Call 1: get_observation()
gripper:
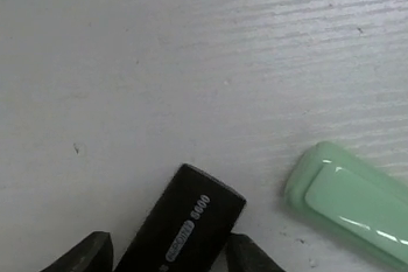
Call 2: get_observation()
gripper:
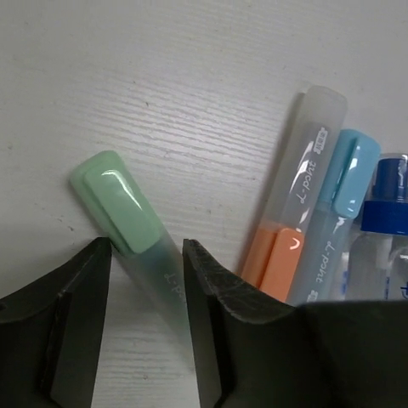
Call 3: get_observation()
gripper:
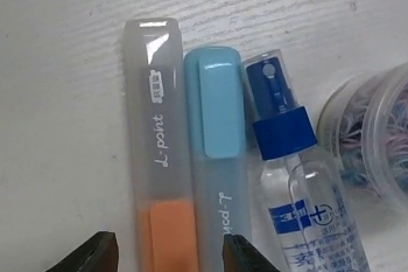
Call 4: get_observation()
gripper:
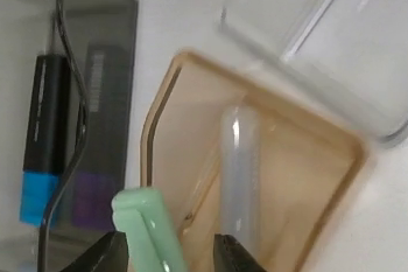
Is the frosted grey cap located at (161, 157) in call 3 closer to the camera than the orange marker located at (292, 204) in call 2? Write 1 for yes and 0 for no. 0
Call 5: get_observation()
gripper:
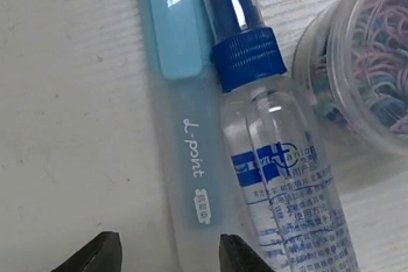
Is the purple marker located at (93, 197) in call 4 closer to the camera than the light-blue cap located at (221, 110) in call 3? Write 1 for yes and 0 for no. 0
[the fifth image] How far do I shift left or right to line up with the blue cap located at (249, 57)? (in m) 0.027m to the right.
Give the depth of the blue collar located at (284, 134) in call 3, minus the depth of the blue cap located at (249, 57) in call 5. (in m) 0.027m.
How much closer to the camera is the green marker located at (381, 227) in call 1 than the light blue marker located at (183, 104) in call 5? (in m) 0.033m.
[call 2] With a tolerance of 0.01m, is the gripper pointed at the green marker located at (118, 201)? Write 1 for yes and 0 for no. 0
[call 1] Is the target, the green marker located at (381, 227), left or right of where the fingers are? Right.
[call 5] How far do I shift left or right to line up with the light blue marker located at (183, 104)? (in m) 0.005m to the right.
